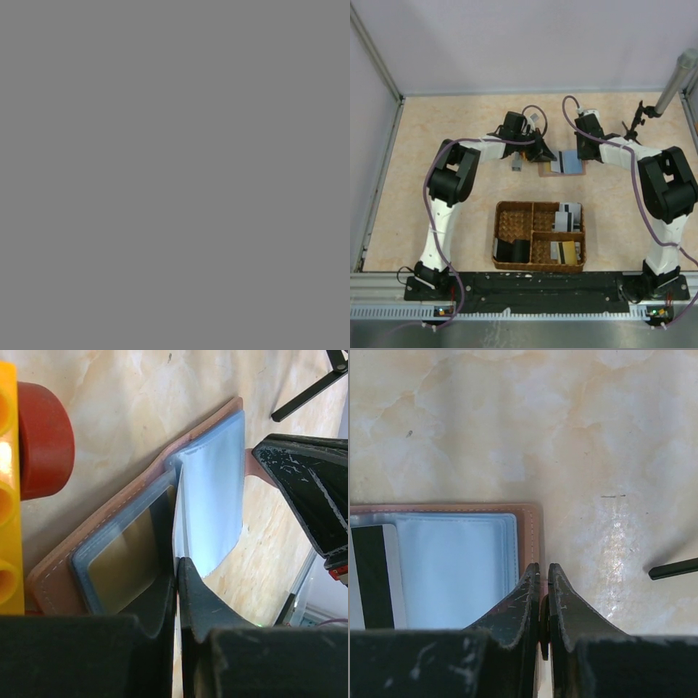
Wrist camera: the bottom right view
the open card holder located at (464, 508) left-right relation to gripper ... left
